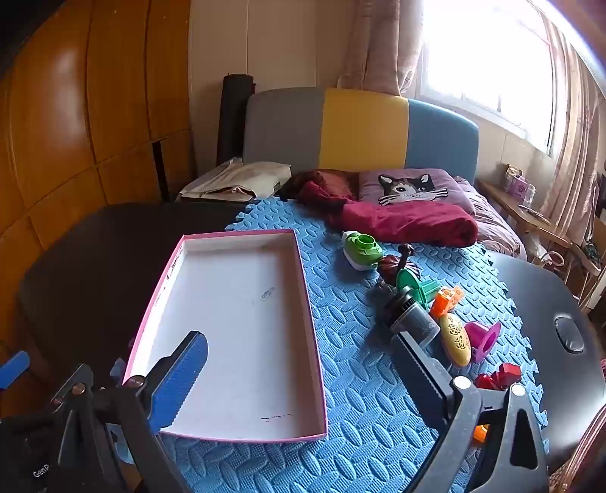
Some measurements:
the point at [222, 305] range from camera ... 279 mm
distance from camera to the point at [277, 427] ... 169 mm
spatial distance the point at [203, 311] to the point at [314, 379] ... 158 mm
spatial distance the point at [191, 147] to the point at [428, 223] ... 1464 mm
distance from camera to the point at [428, 223] ... 382 mm
farther from viewpoint the point at [203, 311] vs the point at [191, 147] ... the point at [191, 147]
the point at [131, 348] depth (from camera) ... 218 mm
